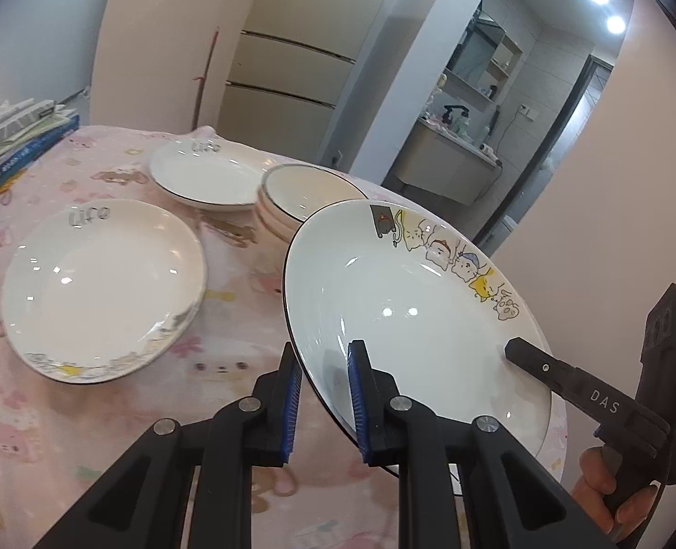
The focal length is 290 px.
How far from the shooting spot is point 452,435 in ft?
0.221

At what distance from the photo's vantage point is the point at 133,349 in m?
0.166

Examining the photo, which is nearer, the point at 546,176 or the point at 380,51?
the point at 380,51

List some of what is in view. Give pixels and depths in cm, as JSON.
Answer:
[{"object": "pink cartoon-print worktop", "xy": [232, 361], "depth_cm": 20.6}]

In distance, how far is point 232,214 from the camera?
330 millimetres

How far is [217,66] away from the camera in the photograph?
104.3 centimetres

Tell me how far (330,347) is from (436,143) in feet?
5.561

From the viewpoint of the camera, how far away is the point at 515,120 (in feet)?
5.547

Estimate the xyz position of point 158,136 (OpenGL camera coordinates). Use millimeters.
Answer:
(-328, 257, -405)

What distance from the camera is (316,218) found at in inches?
6.34

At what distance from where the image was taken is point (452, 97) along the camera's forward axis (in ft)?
5.572

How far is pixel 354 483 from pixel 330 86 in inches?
53.28

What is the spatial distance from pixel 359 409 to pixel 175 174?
40.1 cm

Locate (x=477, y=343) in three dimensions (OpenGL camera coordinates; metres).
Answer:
(0.105, -0.052, -0.193)

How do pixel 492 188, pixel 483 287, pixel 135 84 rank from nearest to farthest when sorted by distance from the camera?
1. pixel 483 287
2. pixel 135 84
3. pixel 492 188

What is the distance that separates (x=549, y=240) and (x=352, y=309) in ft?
2.225

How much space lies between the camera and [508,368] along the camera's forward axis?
0.178 m

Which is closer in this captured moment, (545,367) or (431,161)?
(545,367)
